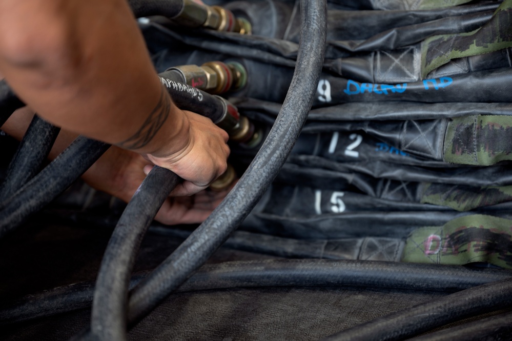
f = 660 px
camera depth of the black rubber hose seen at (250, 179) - 0.654 metres
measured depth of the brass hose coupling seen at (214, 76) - 0.865 metres
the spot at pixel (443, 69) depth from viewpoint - 0.809 metres
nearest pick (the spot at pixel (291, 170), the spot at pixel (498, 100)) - The spot at pixel (498, 100)
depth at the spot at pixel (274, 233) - 0.971 metres
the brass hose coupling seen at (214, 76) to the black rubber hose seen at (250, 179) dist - 0.255 metres
